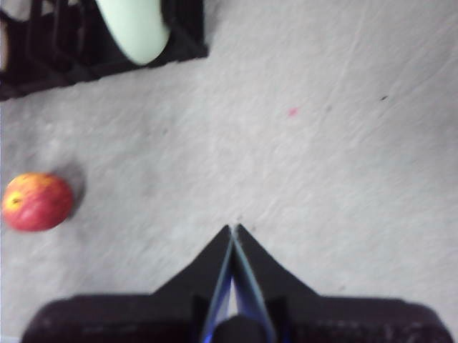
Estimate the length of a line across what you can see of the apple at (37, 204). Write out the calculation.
True size ≈ 7.1 cm
Edges: (37, 173), (37, 231)
Size in pixels = 231 − 173 = 58 px
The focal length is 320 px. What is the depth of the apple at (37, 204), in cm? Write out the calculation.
Depth = focal length × true size ÷ size in pixels = 320 × 7.1 ÷ 58 = 39.2 cm
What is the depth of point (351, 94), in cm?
33.0
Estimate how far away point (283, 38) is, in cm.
36.3
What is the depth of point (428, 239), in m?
0.292
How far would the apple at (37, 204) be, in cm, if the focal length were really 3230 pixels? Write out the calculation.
Depth = focal length × true size ÷ size in pixels = 3230 × 7.1 ÷ 58 = 395.4 cm
